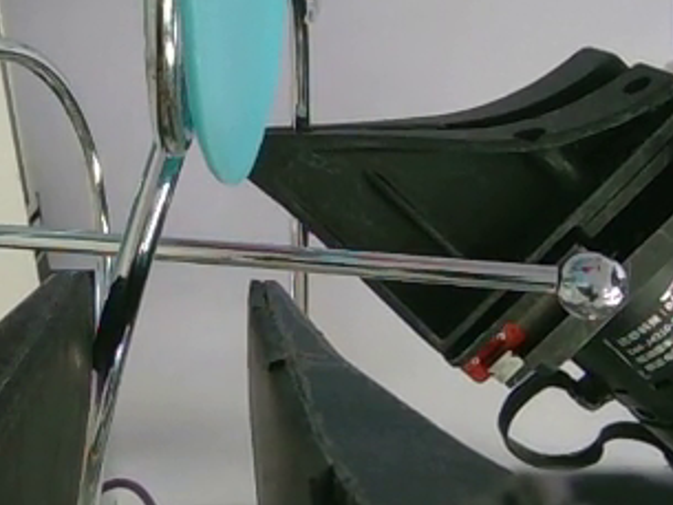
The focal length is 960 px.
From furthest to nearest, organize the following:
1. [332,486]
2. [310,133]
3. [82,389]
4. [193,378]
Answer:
[193,378]
[310,133]
[82,389]
[332,486]

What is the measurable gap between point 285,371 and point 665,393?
23.5cm

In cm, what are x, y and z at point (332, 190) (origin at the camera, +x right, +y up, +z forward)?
(-0.2, 1.8, 28.0)

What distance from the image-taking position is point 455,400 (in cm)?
82.0

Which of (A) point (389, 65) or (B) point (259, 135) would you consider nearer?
(B) point (259, 135)

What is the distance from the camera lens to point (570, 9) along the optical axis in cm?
61.1

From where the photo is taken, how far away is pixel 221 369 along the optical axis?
81.8cm

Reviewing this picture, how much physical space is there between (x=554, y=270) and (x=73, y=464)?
0.574 ft

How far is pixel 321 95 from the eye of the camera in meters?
0.654

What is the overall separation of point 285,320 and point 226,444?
2.554 feet

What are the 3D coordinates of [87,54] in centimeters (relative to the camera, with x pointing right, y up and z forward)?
(-17.6, 13.9, 64.8)

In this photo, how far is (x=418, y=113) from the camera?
65.8 centimetres

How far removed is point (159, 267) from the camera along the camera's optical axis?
0.759 m

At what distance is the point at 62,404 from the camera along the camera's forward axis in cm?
11.3

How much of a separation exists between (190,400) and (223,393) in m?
0.032

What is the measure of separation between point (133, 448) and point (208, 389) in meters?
0.115

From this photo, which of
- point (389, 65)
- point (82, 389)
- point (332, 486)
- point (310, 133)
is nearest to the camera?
point (332, 486)

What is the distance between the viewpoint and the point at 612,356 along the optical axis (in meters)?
0.302

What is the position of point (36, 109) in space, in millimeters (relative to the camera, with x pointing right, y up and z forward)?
(-212, 101, 646)

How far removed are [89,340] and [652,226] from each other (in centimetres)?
18.6

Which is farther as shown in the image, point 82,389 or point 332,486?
point 82,389

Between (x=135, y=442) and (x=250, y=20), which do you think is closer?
(x=250, y=20)

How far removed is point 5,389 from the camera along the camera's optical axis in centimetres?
9.3
